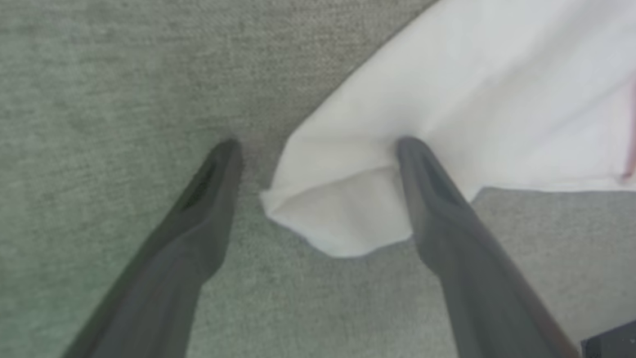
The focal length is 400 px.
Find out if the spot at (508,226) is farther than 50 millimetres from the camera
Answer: Yes
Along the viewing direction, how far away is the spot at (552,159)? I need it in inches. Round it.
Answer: Approximately 4 inches
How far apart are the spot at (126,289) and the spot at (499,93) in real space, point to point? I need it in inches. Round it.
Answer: Approximately 4 inches
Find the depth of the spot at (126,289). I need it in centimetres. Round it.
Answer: Approximately 7 centimetres
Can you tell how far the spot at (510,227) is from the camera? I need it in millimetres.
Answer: Approximately 118 millimetres
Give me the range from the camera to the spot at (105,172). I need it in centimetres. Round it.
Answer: Approximately 9 centimetres
